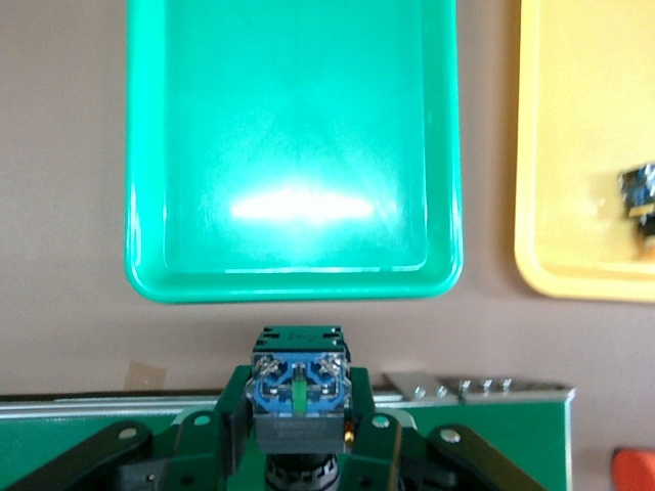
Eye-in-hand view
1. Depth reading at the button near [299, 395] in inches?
5.3
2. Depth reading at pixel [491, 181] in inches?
13.1
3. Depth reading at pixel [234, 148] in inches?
12.6
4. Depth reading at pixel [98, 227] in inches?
12.2
